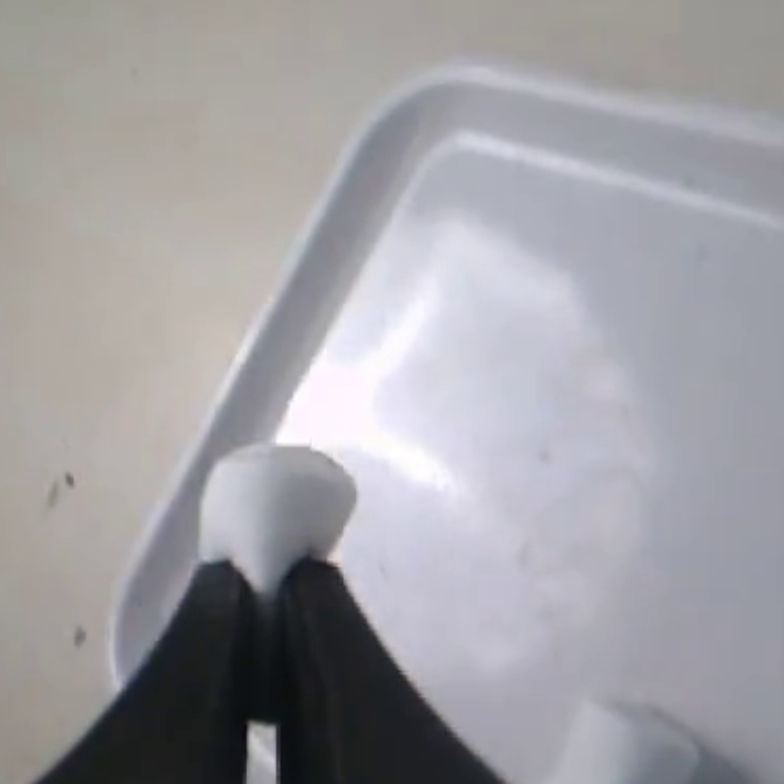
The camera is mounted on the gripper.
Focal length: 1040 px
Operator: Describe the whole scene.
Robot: A white tray with a raised rim and rounded corners lies on a beige surface marked with a few dark specks. Black gripper fingers reach in from the bottom, pinching a small white object, and another white object is partly visible at the bottom edge. Bright light reflects off the tray's glossy floor.
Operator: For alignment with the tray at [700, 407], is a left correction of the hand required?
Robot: No
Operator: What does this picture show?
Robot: A black gripper holds a small white object over the edge of a shiny white tray on a beige surface.
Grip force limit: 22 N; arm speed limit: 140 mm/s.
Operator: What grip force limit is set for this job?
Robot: 22 N
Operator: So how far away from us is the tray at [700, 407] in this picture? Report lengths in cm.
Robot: That's 19.7 cm.
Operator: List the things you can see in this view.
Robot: black gripper fingers, two white objects, white tray, beige surface
